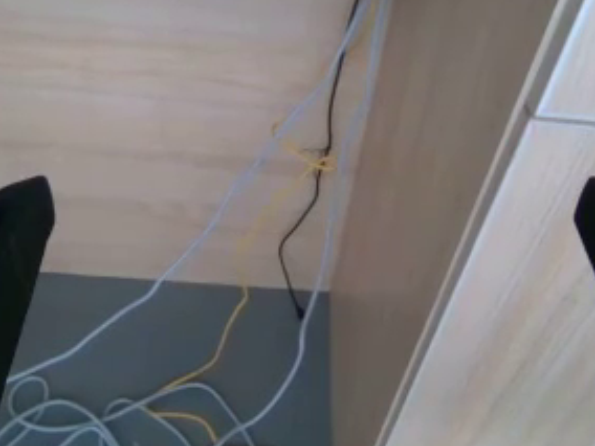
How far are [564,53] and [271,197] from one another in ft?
2.656

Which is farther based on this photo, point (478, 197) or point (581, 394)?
point (581, 394)

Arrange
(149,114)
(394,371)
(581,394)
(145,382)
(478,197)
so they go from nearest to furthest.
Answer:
1. (478,197)
2. (581,394)
3. (394,371)
4. (149,114)
5. (145,382)

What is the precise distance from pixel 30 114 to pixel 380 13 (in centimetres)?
54.7

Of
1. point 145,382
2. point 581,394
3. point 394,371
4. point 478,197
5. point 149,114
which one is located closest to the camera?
point 478,197

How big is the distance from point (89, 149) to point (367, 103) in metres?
0.445

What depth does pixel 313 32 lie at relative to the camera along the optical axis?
94.6 cm

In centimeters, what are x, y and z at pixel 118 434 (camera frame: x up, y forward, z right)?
(-34.7, 113.6, -29.1)

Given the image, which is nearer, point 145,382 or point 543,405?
point 543,405

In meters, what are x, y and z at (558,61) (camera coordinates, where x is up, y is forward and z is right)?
(0.088, 0.392, 0.143)

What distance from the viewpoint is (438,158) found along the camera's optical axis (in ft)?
1.984

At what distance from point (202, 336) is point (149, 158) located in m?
0.342

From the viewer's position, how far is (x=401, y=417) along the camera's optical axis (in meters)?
0.704

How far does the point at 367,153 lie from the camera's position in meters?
1.007

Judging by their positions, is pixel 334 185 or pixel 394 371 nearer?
pixel 394 371

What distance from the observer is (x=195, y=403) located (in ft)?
3.858

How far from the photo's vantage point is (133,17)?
940 mm

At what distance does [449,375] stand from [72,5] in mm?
676

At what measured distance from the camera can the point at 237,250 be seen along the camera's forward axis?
1274 mm

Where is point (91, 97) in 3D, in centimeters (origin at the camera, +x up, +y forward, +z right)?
(18.4, 103.7, -30.5)

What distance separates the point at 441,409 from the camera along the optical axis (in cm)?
68.2

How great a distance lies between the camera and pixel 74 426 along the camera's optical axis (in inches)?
44.77

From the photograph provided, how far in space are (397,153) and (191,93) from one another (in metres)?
0.372
